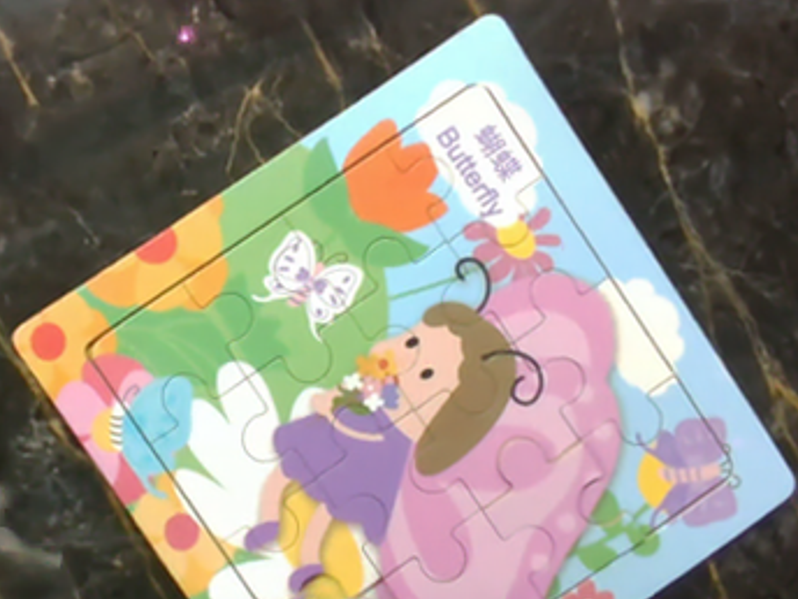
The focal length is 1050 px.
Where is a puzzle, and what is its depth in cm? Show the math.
Position in the image: (395, 395)
Endpoints: (170, 572), (649, 252)
Apparent size = sqrt((649 - 170)**2 + (572 - 252)**2) = 576 px
Actual size ~ 14.7 cm
Distance from the camera = focal length * actual size / apparent size = 1050 * 14.7 / 576 = 26.8 cm
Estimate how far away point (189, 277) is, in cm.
26.2
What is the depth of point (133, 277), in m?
0.261
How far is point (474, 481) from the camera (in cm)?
26.8
